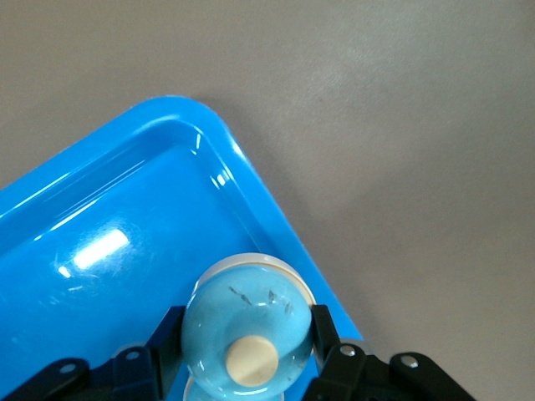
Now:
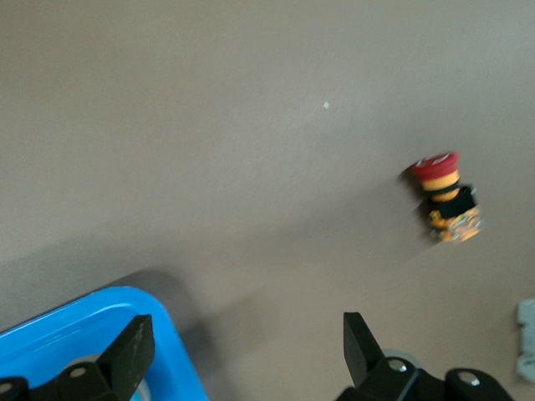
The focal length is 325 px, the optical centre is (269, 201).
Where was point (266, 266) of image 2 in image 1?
[342, 77]
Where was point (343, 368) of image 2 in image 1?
[463, 203]
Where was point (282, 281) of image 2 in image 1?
[366, 95]
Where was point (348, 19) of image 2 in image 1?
out of view
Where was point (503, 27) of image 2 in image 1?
out of view
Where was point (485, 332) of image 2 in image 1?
out of view
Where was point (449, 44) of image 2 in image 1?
out of view
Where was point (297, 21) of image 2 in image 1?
out of view
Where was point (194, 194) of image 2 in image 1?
out of view
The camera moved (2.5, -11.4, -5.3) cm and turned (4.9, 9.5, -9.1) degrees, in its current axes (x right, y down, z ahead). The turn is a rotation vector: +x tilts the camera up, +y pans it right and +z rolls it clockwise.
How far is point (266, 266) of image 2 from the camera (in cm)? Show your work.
In image 1: (342, 77)
Lens distortion: small
With the camera's turn undone = (342, 77) rotated by (-4.9, -9.5, 9.1) degrees = (301, 119)
Parallax in y = 119 - 266 = -147 px
Pixels from centre = 119 - 201 = -82 px
Depth = (focal length · move down - pixels from centre · move ahead) / parallax = (325 · (-11.4) - (-82) · (-5.3)) / (-147) = (-3705 - 434.6) / (-147) = -4139.6 / (-147) = 28.2 cm
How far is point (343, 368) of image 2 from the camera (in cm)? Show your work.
In image 1: (463, 203)
Lens distortion: small
With the camera's turn undone = (463, 203) rotated by (-4.9, -9.5, 9.1) degrees = (393, 254)
Parallax in y = 254 - 368 = -114 px
Pixels from centre = 254 - 201 = 53 px
Depth = (focal length · move down - pixels from centre · move ahead) / parallax = (325 · (-11.4) - 53 · (-5.3)) / (-114) = (-3705 - (-280.9)) / (-114) = -3424.1 / (-114) = 30.0 cm
